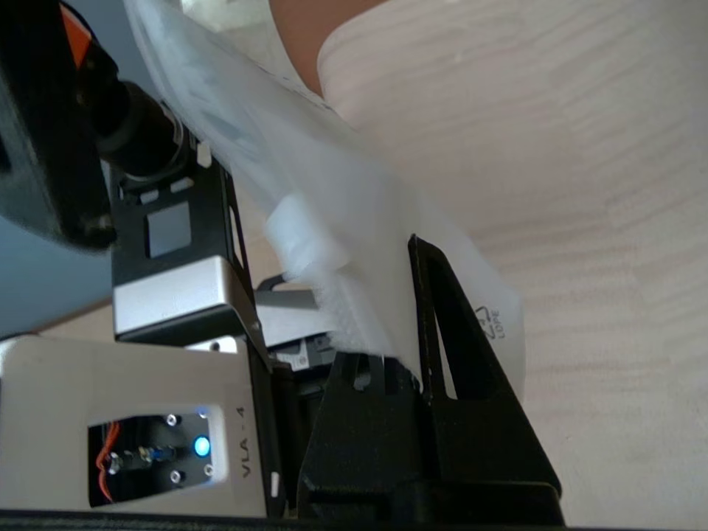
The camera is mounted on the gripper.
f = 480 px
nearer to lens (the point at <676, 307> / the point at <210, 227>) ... the point at <676, 307>
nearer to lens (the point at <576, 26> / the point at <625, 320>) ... the point at <625, 320>
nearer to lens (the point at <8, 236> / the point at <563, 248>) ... the point at <563, 248>
